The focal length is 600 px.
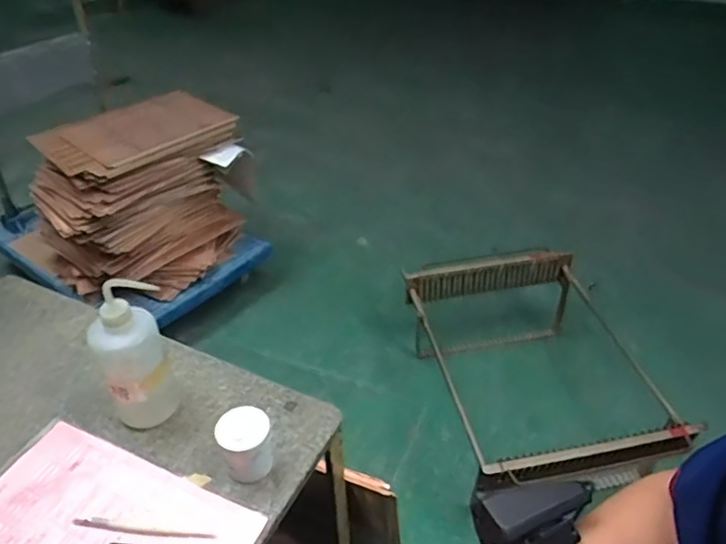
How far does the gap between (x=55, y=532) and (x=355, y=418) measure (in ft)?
2.367

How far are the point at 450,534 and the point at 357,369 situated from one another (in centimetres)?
45.3

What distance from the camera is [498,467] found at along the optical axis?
38.41 inches

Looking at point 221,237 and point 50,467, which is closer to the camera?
point 50,467

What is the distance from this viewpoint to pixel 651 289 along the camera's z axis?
1.407 m

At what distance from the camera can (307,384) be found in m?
1.439

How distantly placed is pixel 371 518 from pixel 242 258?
0.776 meters

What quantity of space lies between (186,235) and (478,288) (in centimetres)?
72.2

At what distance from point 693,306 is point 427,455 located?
87.2 centimetres

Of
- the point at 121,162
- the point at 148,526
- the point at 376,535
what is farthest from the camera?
the point at 121,162

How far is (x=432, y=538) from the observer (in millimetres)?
1085

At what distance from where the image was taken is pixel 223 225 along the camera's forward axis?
156.5cm

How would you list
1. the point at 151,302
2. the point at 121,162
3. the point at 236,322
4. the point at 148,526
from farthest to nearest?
the point at 236,322 → the point at 151,302 → the point at 121,162 → the point at 148,526

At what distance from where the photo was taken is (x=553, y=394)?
1353 millimetres

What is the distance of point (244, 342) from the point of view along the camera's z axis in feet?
4.925

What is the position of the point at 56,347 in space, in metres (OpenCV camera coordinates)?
(-0.413, 0.101, 0.814)

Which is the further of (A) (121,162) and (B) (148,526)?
(A) (121,162)

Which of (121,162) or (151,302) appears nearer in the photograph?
(121,162)

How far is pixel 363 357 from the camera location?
146.3 centimetres

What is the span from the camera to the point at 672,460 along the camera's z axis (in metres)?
1.043

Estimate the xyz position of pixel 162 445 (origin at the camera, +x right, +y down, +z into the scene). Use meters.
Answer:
(-0.231, 0.201, 0.697)

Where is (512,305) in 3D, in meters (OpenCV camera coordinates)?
(0.359, 0.081, 1.450)

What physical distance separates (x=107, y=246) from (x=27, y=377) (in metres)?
0.592
